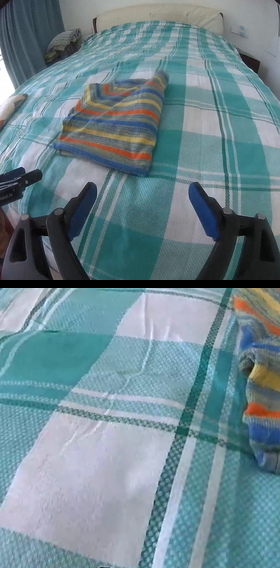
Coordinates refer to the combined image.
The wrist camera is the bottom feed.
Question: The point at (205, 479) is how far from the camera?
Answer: 14.9 cm

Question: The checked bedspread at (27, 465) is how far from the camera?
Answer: 16.2 cm

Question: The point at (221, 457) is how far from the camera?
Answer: 15.8 cm

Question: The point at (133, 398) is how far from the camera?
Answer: 19.3 cm

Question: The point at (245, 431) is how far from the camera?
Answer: 16.9 cm

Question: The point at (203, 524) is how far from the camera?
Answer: 13.4 cm

